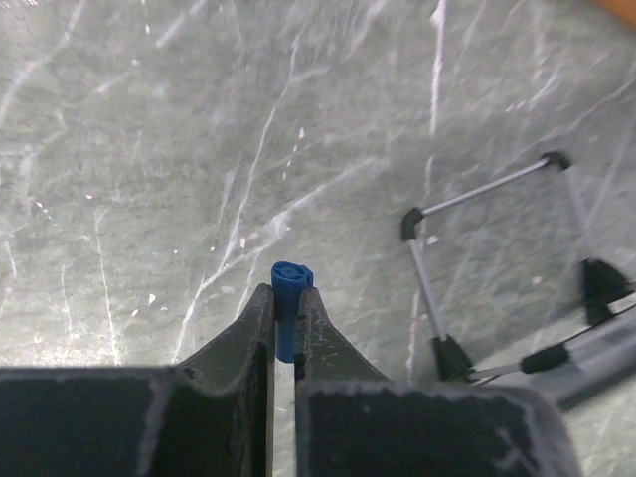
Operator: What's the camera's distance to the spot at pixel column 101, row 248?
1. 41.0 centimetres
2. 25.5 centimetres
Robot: 2
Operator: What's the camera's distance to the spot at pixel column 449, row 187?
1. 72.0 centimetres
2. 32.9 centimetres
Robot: 2
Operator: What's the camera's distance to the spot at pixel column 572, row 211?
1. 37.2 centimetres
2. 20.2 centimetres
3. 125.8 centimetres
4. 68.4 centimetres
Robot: 1
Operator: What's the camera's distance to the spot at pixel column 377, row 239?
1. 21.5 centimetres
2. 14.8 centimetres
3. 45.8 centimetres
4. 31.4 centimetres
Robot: 4
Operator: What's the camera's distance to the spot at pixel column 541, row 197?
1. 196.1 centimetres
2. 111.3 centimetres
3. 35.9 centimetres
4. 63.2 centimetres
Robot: 3
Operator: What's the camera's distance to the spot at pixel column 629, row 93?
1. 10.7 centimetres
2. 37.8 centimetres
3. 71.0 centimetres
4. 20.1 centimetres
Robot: 2
